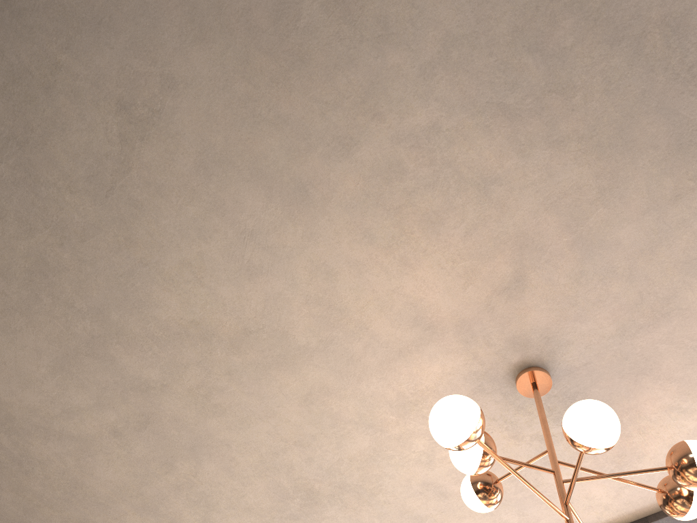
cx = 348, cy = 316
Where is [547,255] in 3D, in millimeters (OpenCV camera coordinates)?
(875, -268, 2643)

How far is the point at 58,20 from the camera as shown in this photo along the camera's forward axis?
7.71 feet

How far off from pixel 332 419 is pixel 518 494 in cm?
115

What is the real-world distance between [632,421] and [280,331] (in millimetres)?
1847

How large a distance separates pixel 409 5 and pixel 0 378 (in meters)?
2.88

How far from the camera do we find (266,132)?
2.49m

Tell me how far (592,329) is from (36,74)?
266 centimetres

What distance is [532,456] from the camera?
325cm

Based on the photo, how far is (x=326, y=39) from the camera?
2.29 m

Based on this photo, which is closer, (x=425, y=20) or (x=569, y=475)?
(x=425, y=20)

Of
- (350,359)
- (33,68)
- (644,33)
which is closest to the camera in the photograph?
(644,33)

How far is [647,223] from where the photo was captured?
2.52 m

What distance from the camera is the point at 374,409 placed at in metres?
3.20

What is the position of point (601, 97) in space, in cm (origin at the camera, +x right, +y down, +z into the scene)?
(96, -83, 229)

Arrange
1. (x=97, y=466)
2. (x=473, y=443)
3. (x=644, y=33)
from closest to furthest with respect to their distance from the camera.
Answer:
(x=473, y=443), (x=644, y=33), (x=97, y=466)

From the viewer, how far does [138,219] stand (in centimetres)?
276

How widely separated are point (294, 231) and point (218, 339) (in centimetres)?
74

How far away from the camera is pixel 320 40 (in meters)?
2.29

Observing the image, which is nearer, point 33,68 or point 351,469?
point 33,68

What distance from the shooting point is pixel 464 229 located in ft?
8.60

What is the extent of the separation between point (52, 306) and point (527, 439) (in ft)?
8.42

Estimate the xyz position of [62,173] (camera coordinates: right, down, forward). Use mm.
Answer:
(-1276, -640, 2685)

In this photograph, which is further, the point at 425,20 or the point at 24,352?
the point at 24,352
